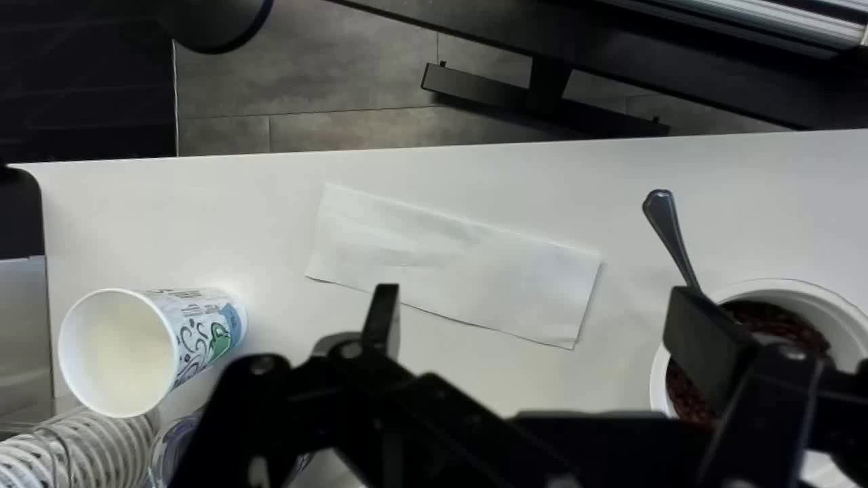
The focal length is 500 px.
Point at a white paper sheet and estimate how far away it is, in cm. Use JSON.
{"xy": [462, 266], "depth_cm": 40.3}
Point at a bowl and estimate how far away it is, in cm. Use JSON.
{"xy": [837, 324], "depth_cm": 32.4}
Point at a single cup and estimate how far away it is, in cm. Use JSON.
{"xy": [152, 348], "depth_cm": 40.3}
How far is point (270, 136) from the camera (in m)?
1.283
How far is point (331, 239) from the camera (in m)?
0.421
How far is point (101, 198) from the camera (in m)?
0.456
